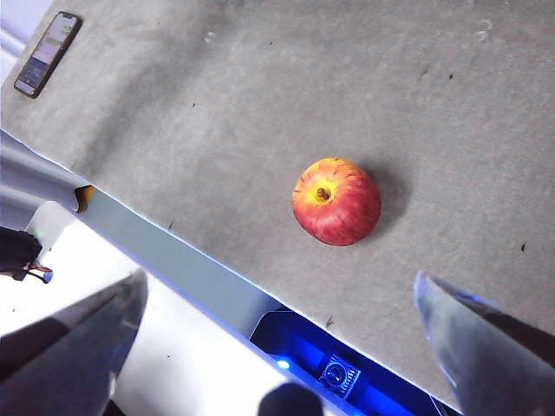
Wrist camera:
Measure the width of the apple at pixel (336, 201) from the image. A rough figure will do.
~73 mm.

Tell me how far it is between the apple at pixel (336, 201) and the phone at pixel (48, 55). A rough figure will do.
~637 mm.

Can you tell how far the apple at pixel (336, 201) is from the camera? A rough figure will do.
~301 mm.

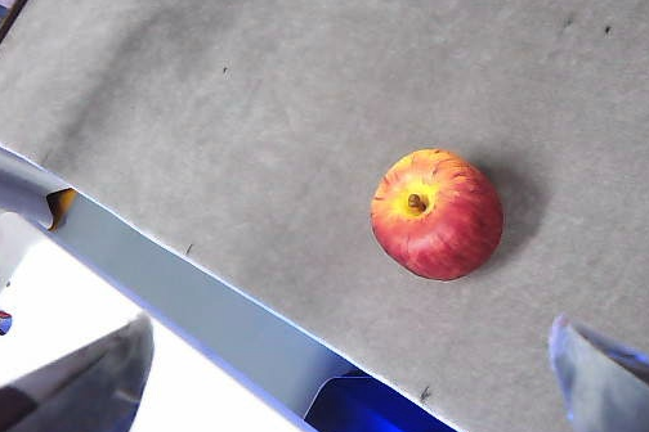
Can you tell how far the apple at pixel (437, 214) is from the camera? A rough figure will do.
~300 mm.

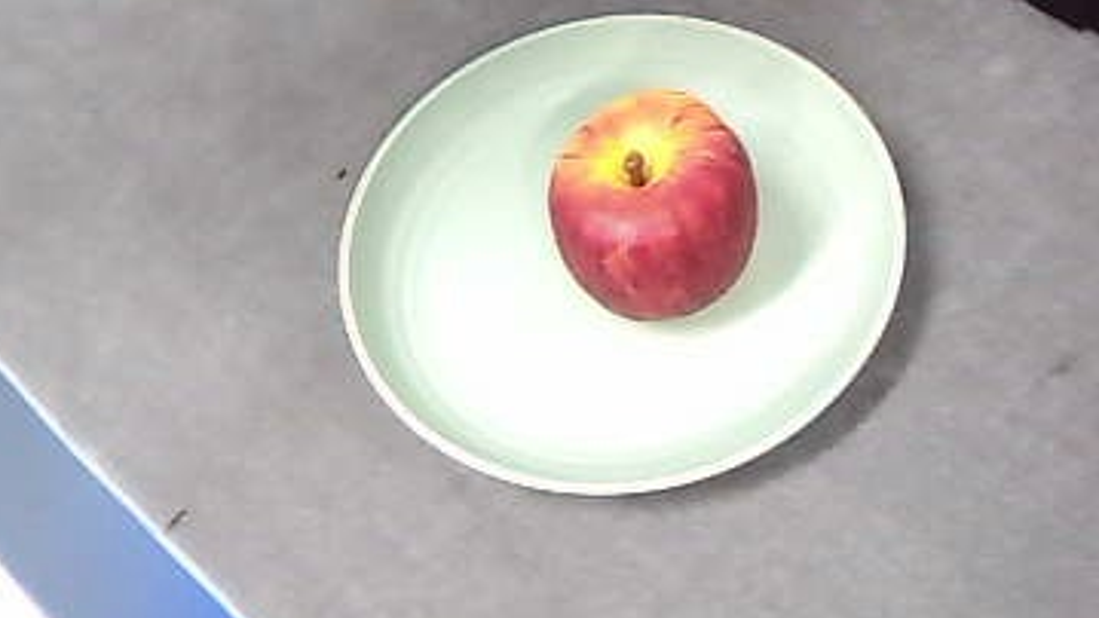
Can you tell how far the apple at pixel (650, 200) is from the camera? A rough figure will do.
~447 mm.

